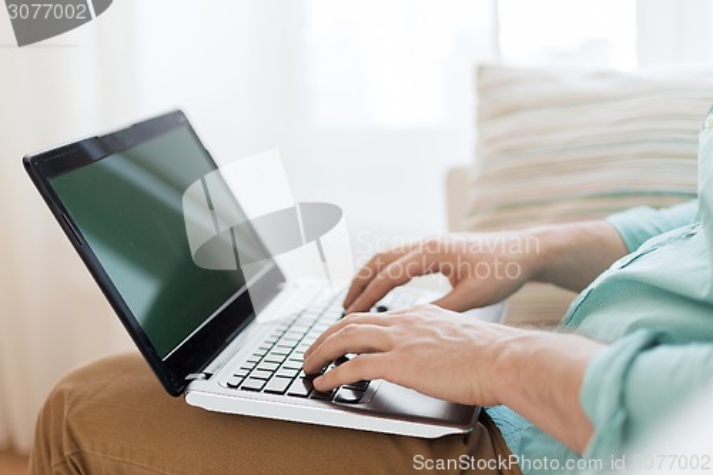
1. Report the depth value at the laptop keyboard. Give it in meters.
It's about 1.28m away.
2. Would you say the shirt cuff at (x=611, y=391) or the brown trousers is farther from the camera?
The brown trousers is deeper.
